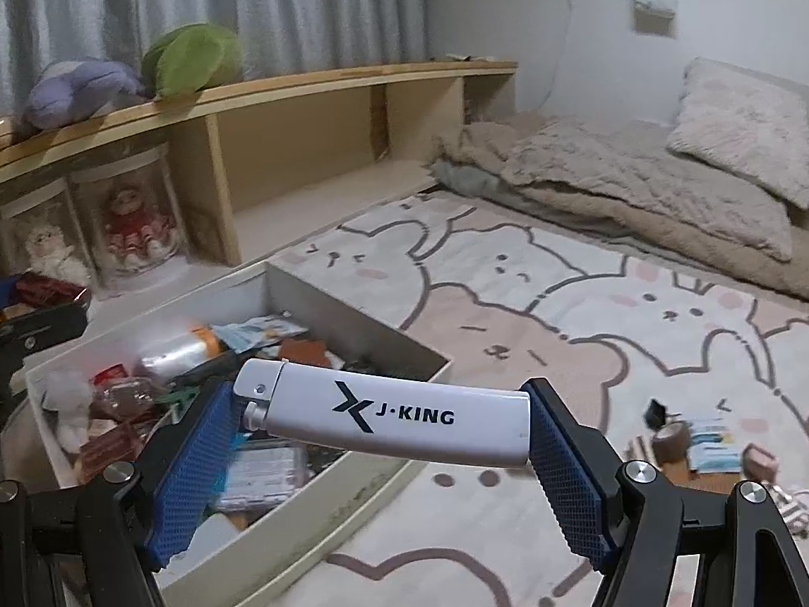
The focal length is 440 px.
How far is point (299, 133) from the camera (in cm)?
101.5
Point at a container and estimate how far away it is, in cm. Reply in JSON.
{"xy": [340, 323], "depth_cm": 44.0}
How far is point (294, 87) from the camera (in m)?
0.664
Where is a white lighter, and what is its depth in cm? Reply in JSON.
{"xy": [390, 412], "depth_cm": 10.3}
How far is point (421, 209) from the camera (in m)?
0.915
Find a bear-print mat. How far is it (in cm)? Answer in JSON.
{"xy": [588, 320], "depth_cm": 58.6}
